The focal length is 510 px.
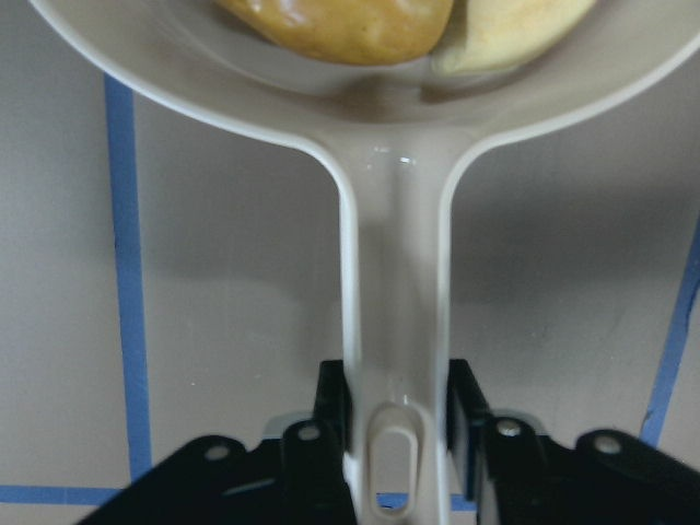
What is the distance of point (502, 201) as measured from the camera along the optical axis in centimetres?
20.6

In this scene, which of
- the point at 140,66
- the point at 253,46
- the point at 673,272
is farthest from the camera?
the point at 673,272

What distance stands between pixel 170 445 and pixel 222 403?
0.032 meters

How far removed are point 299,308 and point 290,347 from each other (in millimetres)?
18

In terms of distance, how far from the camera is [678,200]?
211mm

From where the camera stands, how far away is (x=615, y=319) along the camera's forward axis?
0.225m

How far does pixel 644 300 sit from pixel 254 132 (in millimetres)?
182

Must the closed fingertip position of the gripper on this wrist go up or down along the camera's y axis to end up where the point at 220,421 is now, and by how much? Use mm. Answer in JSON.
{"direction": "down", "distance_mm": 32}

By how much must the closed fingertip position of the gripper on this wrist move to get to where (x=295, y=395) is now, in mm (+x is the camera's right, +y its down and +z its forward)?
(-39, 20, 66)

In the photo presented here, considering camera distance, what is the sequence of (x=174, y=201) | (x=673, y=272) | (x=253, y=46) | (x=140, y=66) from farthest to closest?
(x=673, y=272) > (x=174, y=201) > (x=253, y=46) > (x=140, y=66)

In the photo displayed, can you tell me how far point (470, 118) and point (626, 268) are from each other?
0.115 meters

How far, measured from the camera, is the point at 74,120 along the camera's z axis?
0.186 meters

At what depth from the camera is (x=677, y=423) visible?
243 mm

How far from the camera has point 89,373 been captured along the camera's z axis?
0.215 metres

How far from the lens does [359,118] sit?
166 millimetres

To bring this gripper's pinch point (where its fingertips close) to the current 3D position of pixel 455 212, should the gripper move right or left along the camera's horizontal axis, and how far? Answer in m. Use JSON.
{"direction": "right", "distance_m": 0.027}

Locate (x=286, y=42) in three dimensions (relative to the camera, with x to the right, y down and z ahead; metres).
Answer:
(-0.022, -0.065, 0.151)

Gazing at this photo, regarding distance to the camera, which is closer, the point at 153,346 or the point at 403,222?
the point at 403,222

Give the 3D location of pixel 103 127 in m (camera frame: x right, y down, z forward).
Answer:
(-0.094, -0.049, 0.188)

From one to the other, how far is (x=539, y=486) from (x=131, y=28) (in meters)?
0.157

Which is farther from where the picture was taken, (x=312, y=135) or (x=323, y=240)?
(x=323, y=240)

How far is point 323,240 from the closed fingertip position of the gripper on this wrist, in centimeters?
7.1

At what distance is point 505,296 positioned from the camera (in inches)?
8.59

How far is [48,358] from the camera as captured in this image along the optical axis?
212mm

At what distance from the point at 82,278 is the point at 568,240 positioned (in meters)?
0.198

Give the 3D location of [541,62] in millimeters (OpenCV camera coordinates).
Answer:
(60, -65, 168)

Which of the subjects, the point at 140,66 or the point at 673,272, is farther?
the point at 673,272
